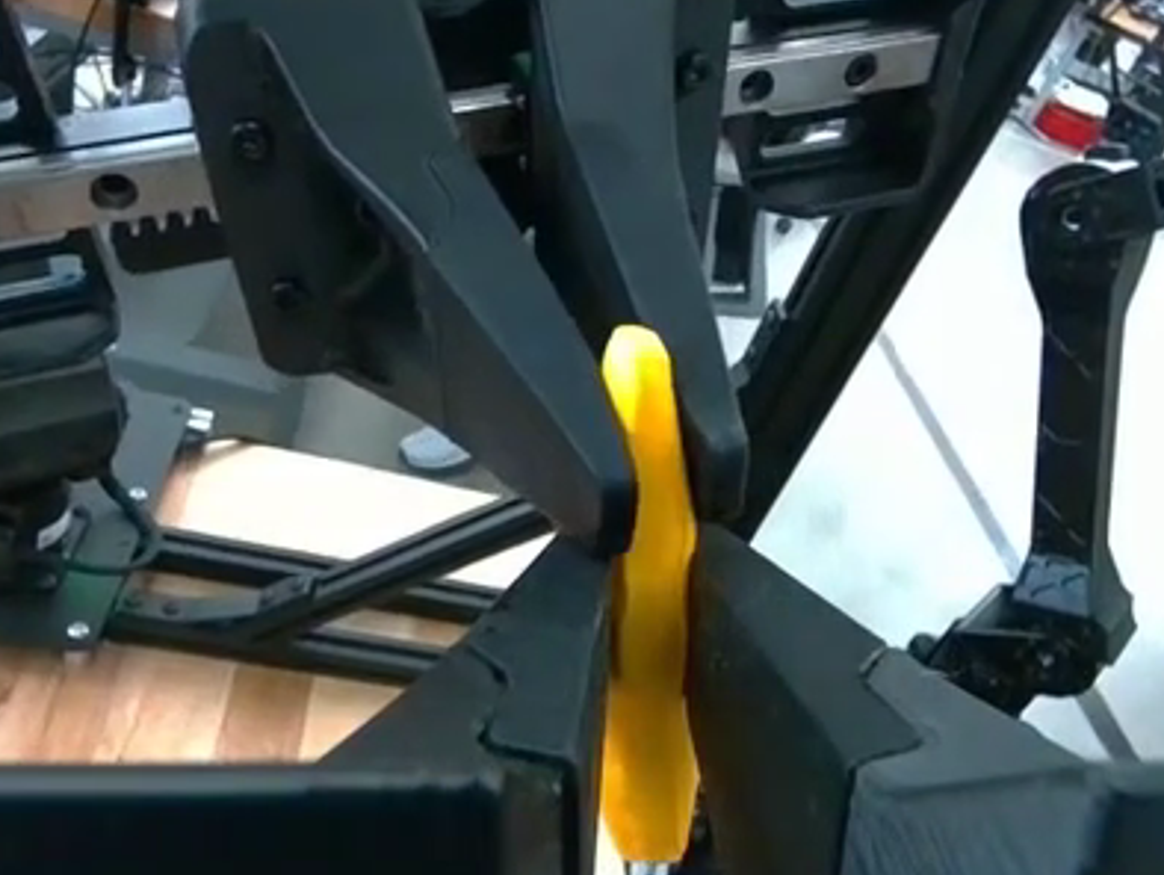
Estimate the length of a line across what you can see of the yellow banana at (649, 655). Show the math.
Real size ≈ 6.0 cm
Edge pixels: (649, 329), (649, 864)
Size in the image = 864 - 329 = 535 px
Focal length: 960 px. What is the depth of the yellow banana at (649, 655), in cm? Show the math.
Depth = focal length * real size / size in the image = 960 * 6.0 / 535 = 10.8 cm
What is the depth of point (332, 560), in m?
0.611
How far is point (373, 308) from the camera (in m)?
0.135
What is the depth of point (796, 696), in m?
0.069
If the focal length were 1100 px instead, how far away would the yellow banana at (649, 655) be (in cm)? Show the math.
Depth = focal length * real size / size in the image = 1100 * 6.0 / 535 = 12.3 cm
